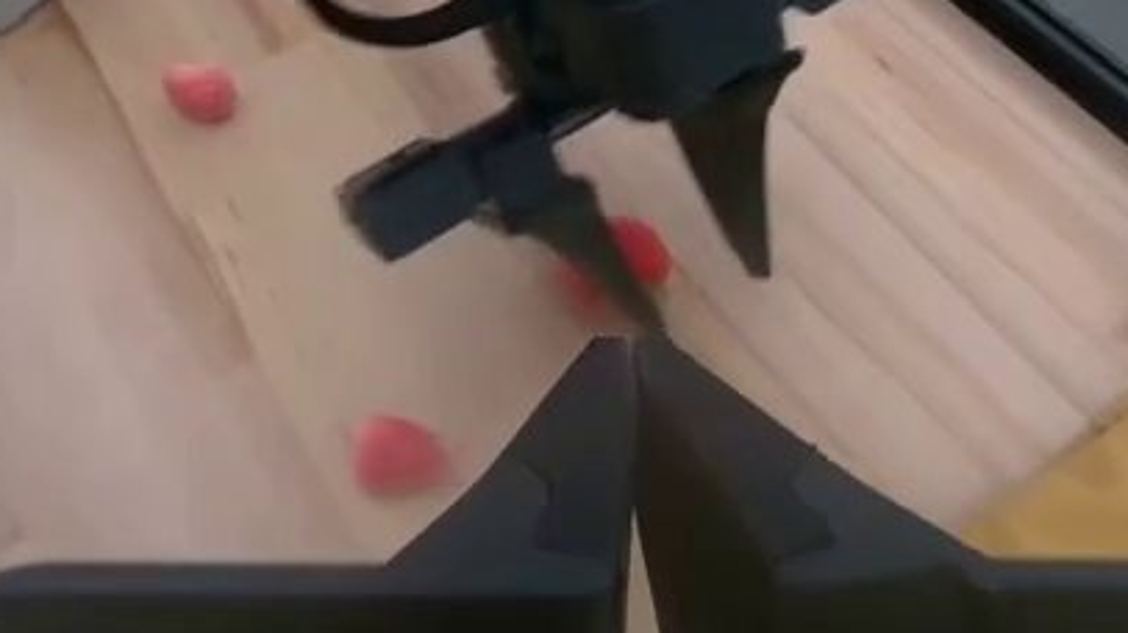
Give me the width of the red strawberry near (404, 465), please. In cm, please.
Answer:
3.1 centimetres
